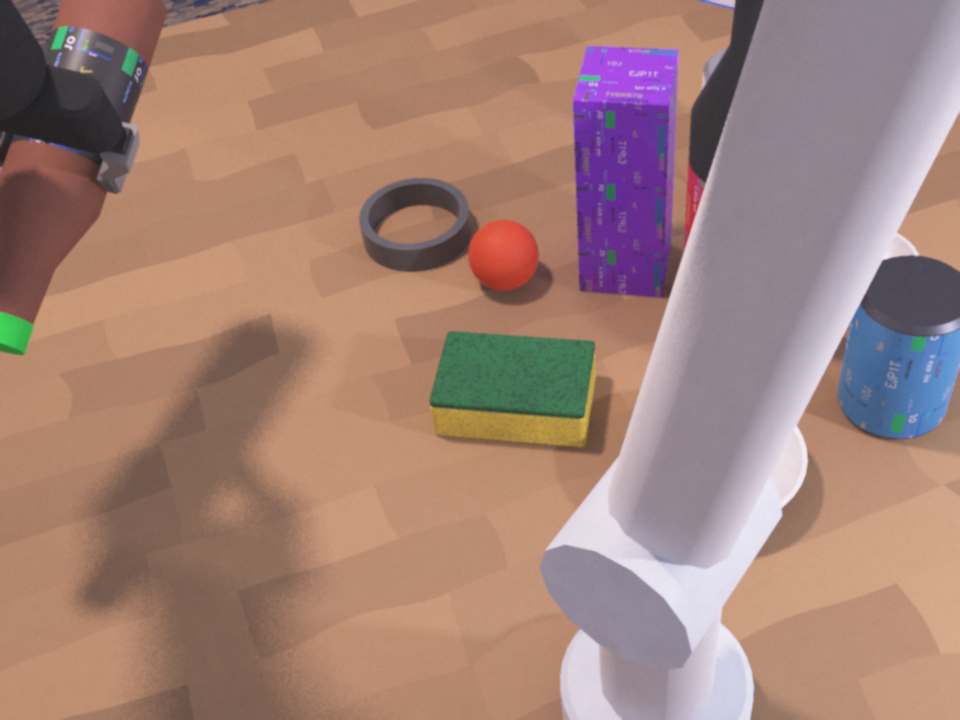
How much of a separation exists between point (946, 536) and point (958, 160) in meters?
0.39

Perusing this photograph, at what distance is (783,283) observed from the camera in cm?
39.7

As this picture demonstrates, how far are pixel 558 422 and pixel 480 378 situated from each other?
65 mm

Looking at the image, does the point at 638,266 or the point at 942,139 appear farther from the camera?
the point at 638,266

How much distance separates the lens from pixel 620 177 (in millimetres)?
880

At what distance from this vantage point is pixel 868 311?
30.85 inches

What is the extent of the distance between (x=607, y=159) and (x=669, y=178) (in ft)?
0.19

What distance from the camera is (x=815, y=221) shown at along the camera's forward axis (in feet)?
1.22

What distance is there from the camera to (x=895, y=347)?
781 mm

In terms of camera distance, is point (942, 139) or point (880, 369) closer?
point (942, 139)

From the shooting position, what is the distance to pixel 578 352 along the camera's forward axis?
0.88 meters

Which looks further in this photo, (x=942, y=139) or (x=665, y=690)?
(x=665, y=690)

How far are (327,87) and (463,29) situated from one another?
15.7 cm

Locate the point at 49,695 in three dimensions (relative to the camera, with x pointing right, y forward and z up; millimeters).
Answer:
(-268, 766, -209)

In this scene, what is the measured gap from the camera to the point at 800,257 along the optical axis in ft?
1.27

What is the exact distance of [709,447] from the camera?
1.567ft

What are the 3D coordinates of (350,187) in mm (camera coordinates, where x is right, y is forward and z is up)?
(-114, 1085, 152)

